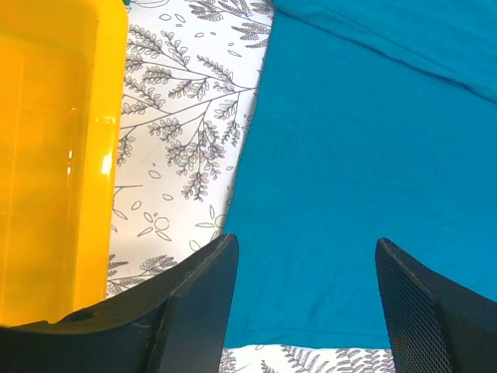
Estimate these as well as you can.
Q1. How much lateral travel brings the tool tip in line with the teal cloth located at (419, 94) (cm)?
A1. right 9.3

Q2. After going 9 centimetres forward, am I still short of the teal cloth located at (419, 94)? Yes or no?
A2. Yes

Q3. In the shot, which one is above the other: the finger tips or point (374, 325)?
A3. The finger tips

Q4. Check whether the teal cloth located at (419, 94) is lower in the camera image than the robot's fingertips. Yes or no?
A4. No

